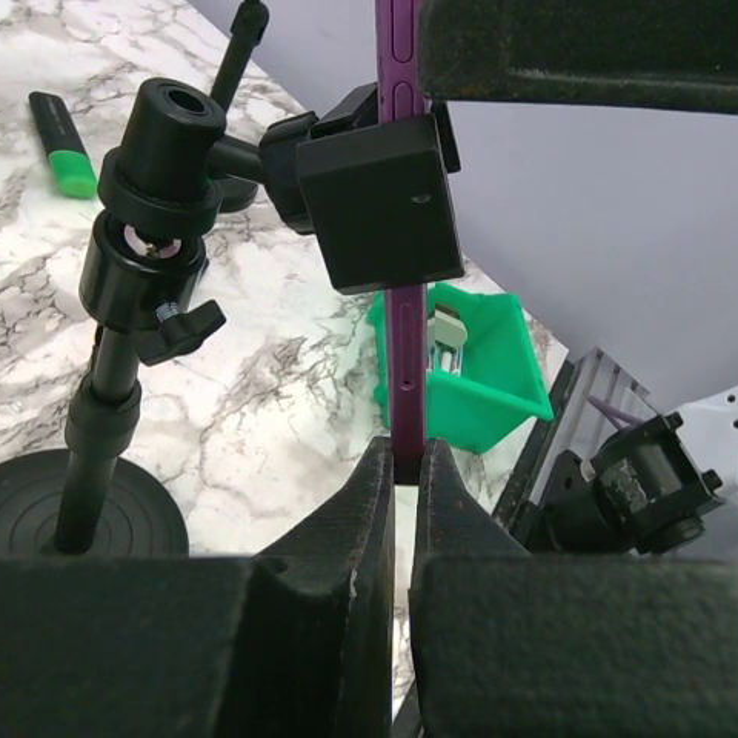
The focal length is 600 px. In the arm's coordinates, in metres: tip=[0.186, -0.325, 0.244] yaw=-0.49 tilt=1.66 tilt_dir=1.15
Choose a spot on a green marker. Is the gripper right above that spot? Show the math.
Green marker: at (68, 157)
Where the gripper would land: (159, 710)
Offset right in the image ≈ -0.183 m
Offset up in the image ≈ 0.325 m
Image right, in the arm's axes = (cos(yaw), sin(yaw)) = (cos(-0.49), sin(-0.49)) = (0.882, -0.471)
Image up, in the arm's axes = (-sin(yaw), cos(yaw)) = (0.471, 0.882)
Move = offset right * image right + offset up * image up = -0.183 * (0.882, -0.471) + 0.325 * (0.471, 0.882) = (-0.008, 0.373) m
New position = tip + move = (0.186, -0.325) + (-0.008, 0.373) = (0.178, 0.048) m
Distance to move = sqrt((-0.008)^2 + 0.373^2) = 0.373 m
Lined up (within 0.02 m)? 0.373 >= 0.02, so no
